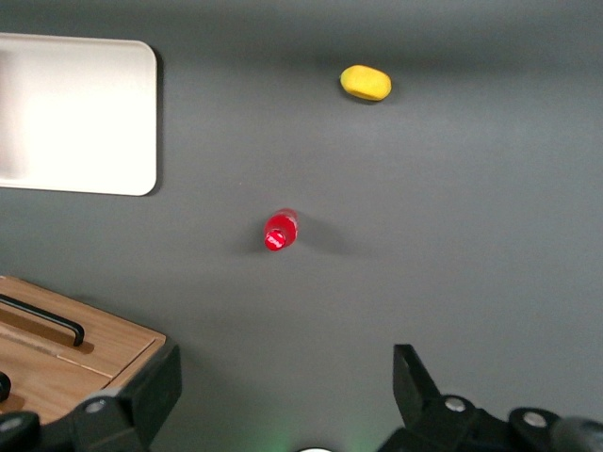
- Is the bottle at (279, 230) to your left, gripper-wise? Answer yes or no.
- Yes.
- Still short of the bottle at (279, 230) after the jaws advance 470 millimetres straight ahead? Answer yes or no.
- No.
